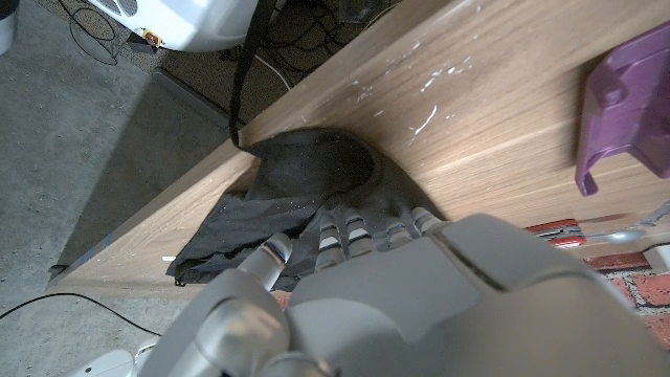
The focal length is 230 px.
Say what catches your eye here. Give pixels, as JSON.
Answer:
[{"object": "dark cloth", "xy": [313, 179]}]

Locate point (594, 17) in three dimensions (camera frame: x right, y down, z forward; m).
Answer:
(0.109, -0.067, 0.096)

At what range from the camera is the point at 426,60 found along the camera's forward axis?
0.11 metres

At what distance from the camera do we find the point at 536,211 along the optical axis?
0.909 feet

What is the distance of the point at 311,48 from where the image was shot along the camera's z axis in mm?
1005

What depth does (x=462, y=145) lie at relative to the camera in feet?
0.54

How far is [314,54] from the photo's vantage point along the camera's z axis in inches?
40.03

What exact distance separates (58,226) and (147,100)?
0.57 metres

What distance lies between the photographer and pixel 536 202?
0.838 feet

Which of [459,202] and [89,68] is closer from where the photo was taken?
[459,202]

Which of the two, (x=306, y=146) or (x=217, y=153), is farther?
(x=217, y=153)

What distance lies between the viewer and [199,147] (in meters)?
1.18

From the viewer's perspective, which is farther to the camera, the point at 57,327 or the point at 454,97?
the point at 57,327

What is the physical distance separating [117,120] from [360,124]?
3.986 ft

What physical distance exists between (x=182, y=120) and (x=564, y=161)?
4.465ft

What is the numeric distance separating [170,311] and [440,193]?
111.3 centimetres

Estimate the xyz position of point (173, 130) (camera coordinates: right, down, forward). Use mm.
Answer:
(-740, -278, 1100)

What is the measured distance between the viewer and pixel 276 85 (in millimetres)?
1103
